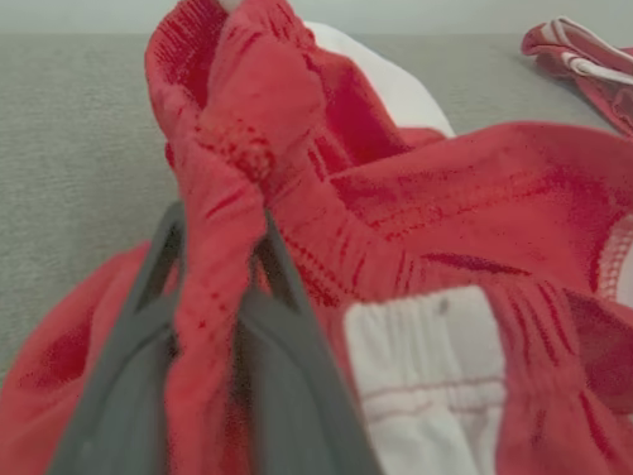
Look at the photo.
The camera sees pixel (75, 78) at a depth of 26.5 centimeters.
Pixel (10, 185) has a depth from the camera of 20.0 centimeters.
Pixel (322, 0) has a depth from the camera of 55.9 centimeters.
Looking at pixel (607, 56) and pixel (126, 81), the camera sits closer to pixel (126, 81).
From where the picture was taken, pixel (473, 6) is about 66.9 centimeters away.
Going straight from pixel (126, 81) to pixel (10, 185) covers 9.6 centimeters.
